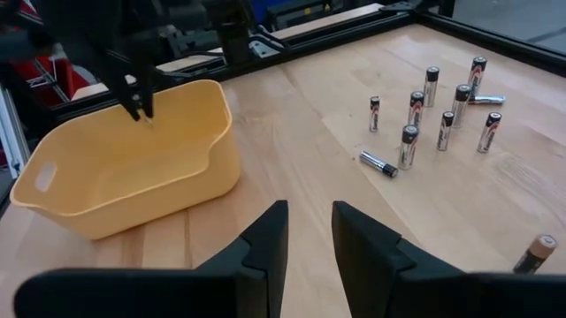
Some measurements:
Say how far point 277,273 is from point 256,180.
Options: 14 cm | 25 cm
25 cm

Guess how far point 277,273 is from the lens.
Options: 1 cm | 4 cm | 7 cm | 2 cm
7 cm

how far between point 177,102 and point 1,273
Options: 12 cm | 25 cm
25 cm

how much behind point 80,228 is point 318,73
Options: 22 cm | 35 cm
22 cm

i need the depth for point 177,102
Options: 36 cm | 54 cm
36 cm

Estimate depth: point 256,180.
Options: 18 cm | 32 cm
32 cm

